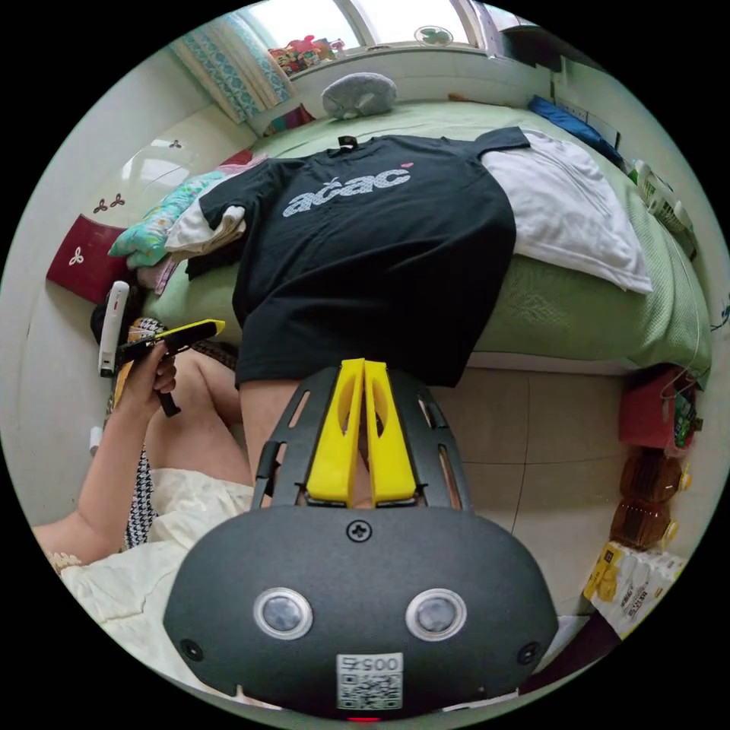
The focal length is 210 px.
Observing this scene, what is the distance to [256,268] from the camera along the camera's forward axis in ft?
1.314

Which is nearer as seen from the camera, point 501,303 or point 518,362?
point 501,303

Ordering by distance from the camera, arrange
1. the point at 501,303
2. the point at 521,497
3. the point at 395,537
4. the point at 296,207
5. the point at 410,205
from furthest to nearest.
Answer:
the point at 521,497
the point at 296,207
the point at 410,205
the point at 501,303
the point at 395,537

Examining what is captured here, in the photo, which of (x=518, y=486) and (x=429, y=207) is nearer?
(x=429, y=207)

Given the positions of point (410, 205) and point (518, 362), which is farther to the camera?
point (518, 362)

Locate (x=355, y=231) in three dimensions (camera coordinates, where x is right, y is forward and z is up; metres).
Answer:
(-0.023, 0.337, 0.250)

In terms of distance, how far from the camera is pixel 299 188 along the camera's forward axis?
450mm

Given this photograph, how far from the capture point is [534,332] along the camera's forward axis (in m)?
0.269

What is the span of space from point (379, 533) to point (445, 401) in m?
0.763

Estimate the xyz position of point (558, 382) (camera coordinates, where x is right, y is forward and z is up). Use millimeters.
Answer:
(724, 616, -47)

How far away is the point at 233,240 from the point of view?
0.404 metres

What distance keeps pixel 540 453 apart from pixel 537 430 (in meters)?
0.085

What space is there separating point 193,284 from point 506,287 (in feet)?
2.646

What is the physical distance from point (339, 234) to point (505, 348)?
358mm

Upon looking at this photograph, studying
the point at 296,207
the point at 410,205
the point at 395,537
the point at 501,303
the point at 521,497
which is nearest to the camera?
the point at 395,537

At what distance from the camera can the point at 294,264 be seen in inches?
14.40

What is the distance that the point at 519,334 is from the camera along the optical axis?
0.282 m

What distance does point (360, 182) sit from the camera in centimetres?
39.0

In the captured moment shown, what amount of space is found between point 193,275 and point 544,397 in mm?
1280

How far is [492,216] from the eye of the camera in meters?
0.216

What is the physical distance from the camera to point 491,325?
0.293 metres

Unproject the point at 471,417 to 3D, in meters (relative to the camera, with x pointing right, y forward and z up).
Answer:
(0.372, 0.705, -0.170)

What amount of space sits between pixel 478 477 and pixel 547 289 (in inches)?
25.77
